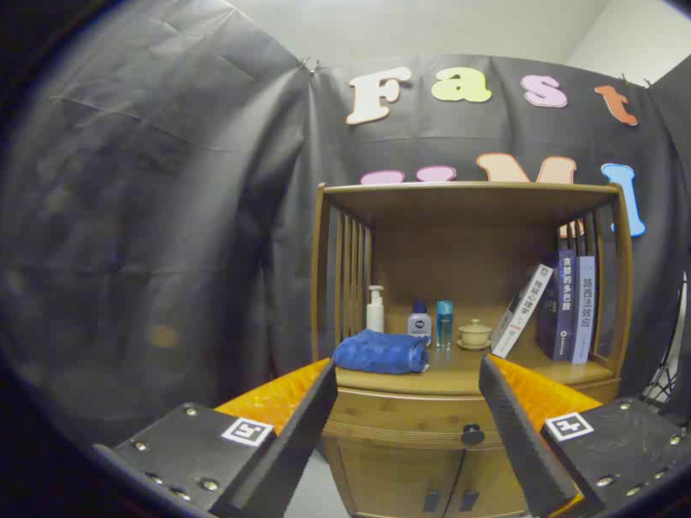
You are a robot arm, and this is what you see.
Question: How far away from the viewer does the pump bottle near (375, 310) sit?
Answer: roughly 672 mm

Question: What's the distance to the dark knob near (473, 434) from the camera position?
Answer: roughly 329 mm

Question: Find which of the point at (365, 431) and the lidded cup near (475, 333) lies farther from the camera.
Answer: the lidded cup near (475, 333)

